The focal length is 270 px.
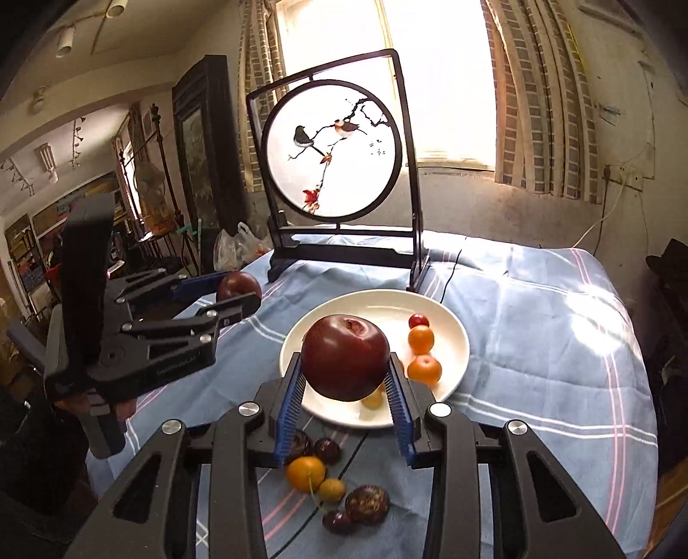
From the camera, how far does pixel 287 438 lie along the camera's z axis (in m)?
0.073

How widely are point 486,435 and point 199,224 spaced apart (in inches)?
81.57

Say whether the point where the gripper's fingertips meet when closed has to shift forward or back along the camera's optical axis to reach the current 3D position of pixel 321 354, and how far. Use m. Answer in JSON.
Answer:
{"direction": "back", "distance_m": 0.027}

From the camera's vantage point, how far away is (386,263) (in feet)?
1.750

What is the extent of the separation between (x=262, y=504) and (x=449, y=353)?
0.298 m

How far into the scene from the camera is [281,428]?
0.071m

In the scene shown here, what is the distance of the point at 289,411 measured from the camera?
0.082m

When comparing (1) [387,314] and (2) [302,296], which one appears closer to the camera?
(1) [387,314]

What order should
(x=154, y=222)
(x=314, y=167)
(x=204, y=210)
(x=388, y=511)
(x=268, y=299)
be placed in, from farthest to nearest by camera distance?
(x=154, y=222), (x=204, y=210), (x=268, y=299), (x=314, y=167), (x=388, y=511)

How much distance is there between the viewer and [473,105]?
0.776m

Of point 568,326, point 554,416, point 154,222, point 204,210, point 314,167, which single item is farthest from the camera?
point 154,222

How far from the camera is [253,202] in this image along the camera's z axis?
165.0 centimetres

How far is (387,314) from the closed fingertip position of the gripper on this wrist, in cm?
30.9

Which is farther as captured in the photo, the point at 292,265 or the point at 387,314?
the point at 292,265

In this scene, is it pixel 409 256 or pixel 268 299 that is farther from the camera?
pixel 268 299

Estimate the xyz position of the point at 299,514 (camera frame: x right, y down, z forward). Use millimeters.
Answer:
(-47, 222, 193)

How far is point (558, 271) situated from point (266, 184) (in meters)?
0.700

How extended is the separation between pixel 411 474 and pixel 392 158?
475mm

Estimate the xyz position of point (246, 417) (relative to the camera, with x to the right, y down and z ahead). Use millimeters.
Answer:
(-30, 38, 70)

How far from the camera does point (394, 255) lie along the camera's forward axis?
20.50 inches

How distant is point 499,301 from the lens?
0.422 metres

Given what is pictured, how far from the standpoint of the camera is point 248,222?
65.99 inches

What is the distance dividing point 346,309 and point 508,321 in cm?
27.6

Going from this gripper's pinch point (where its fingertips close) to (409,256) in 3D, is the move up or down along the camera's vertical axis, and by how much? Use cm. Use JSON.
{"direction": "up", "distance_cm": 10.9}

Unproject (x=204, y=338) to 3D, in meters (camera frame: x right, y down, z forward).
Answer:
(-0.085, 0.027, 0.141)

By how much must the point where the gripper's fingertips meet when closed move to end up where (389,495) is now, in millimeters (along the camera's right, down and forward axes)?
(41, 160, 71)

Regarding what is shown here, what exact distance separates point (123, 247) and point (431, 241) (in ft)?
14.309
